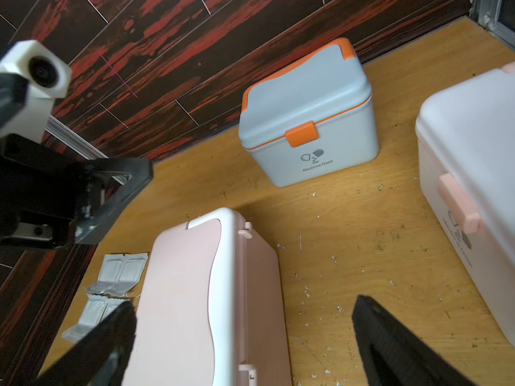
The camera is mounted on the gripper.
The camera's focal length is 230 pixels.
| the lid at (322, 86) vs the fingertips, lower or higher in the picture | higher |
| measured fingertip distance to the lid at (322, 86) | 33.0 cm |
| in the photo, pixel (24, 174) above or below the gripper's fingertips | above |
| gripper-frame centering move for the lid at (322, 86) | 11.8 cm to the right / 5.5 cm up |
